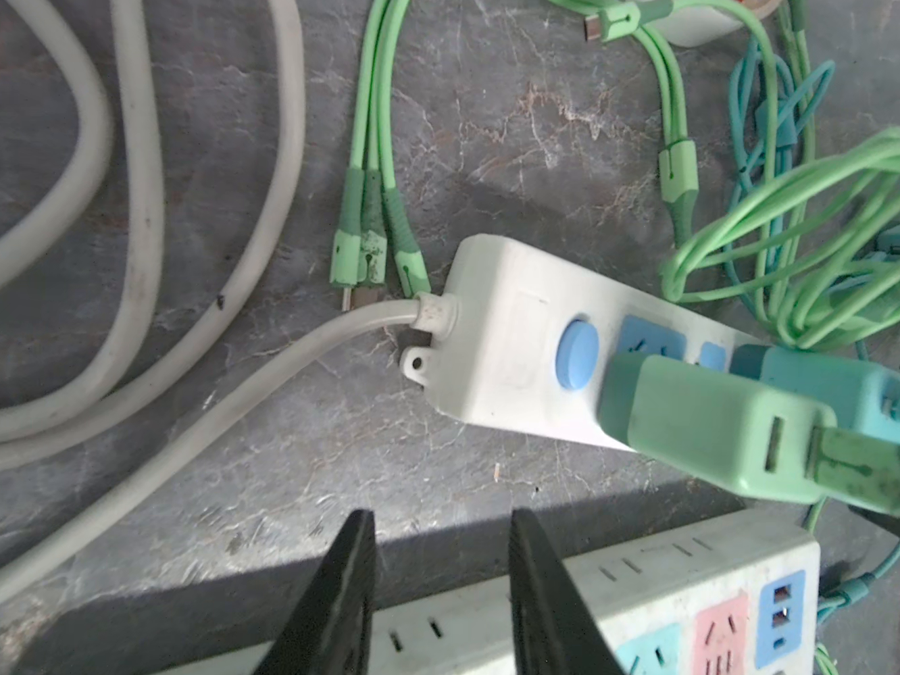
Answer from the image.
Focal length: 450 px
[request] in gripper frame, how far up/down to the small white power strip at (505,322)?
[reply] 2.5 cm up.
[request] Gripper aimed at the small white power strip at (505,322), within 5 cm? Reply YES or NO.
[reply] YES.
